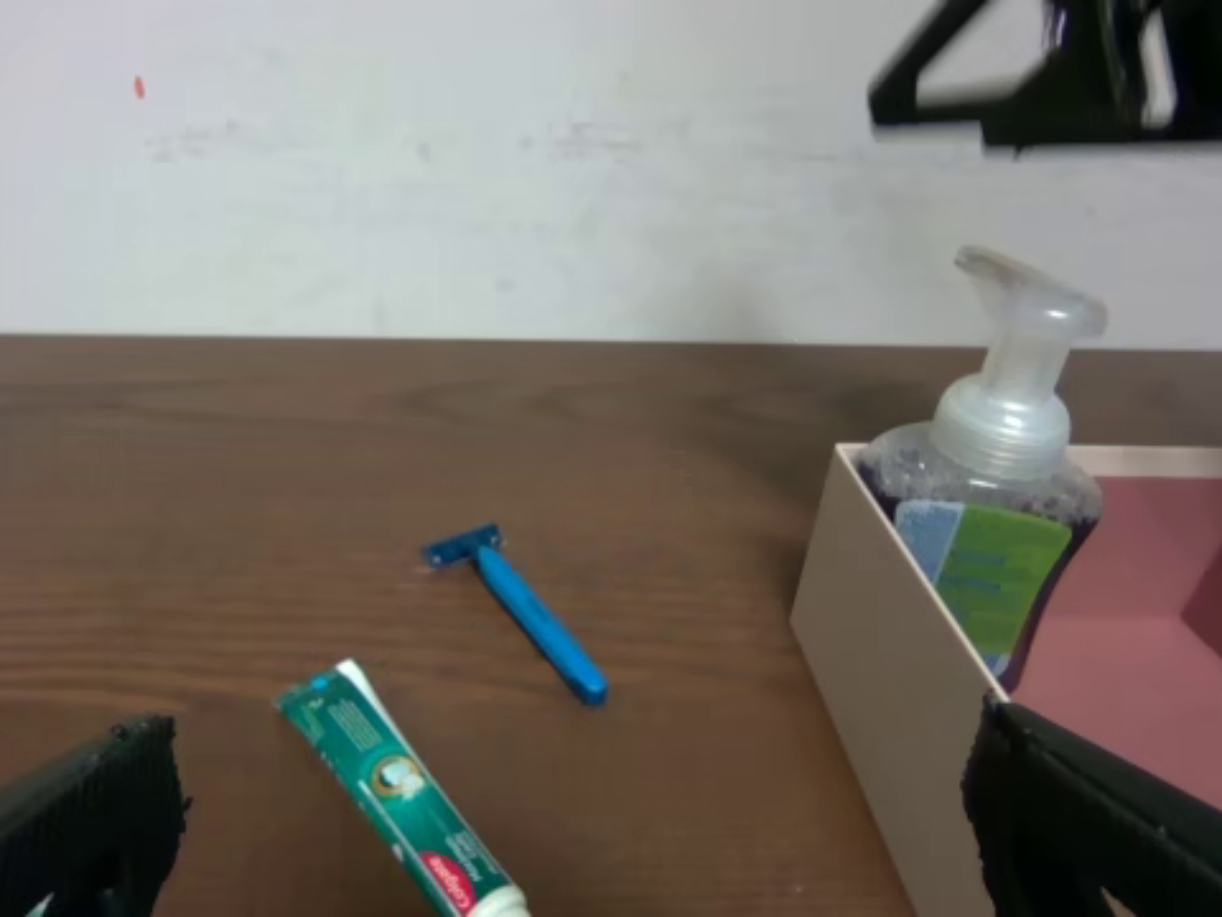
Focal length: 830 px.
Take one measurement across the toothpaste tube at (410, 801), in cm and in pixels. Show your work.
True span ≈ 2.2 cm
Edge pixels: (377, 827), (436, 782)
Apparent span = √((436 − 377)² + (827 − 782)²) = 74 px
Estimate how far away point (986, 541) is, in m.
0.289
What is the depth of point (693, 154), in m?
0.556
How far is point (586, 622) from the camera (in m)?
0.363
